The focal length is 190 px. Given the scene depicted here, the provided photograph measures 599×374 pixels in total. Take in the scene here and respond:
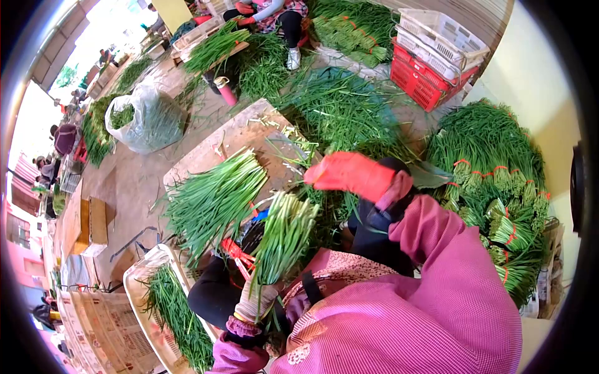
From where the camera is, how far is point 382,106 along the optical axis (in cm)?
100.7

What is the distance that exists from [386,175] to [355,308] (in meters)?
0.227

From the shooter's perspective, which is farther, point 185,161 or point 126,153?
point 126,153

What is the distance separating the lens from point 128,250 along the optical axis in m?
1.011

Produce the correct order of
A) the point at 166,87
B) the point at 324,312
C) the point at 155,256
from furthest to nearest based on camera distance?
the point at 166,87, the point at 155,256, the point at 324,312

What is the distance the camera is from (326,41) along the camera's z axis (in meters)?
1.252

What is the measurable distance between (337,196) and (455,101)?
1.290 m

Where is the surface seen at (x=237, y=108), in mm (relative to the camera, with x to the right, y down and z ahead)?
(-408, -586, 1254)

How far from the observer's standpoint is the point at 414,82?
896 millimetres

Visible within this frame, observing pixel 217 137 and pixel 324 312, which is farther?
pixel 217 137

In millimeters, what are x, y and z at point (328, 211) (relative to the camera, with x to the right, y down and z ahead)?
(138, 91, 768)

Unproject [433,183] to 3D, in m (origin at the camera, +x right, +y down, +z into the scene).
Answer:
(0.627, -0.024, 0.697)

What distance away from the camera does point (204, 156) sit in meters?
0.750

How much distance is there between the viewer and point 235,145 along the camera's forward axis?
0.735m

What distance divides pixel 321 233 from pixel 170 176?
726 mm

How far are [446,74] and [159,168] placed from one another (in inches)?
78.68

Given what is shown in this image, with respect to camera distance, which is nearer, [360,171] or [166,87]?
[360,171]

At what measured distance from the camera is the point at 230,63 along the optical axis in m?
1.094

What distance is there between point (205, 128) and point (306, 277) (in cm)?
121.8

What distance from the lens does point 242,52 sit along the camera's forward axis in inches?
42.14

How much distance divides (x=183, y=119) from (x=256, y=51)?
2.436ft

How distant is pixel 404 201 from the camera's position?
29.5cm

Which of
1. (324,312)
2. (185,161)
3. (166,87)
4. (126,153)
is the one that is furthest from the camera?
(166,87)
